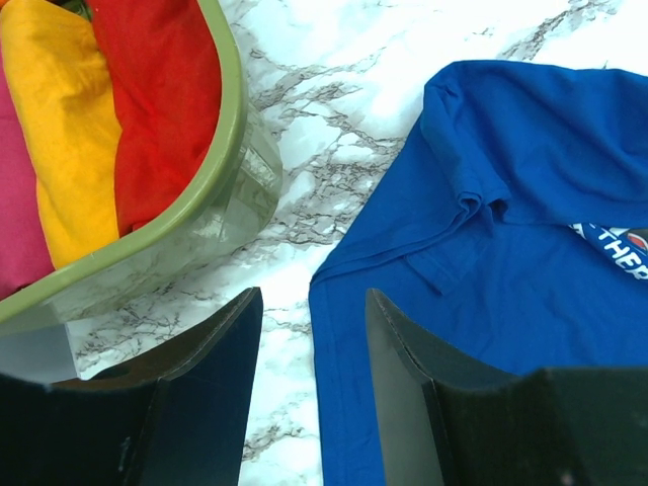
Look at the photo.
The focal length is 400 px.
Compared with the fingertips, the red t-shirt seen at column 162, row 100 sits off to the side by 107mm left.
The lateral move that lines the hand up with the yellow t-shirt seen at column 61, row 132 is 175mm left.
Of the two candidates, the olive green bin seen at column 227, row 152 and the pink t-shirt seen at column 16, row 223, the one nearest the TCP is the olive green bin.
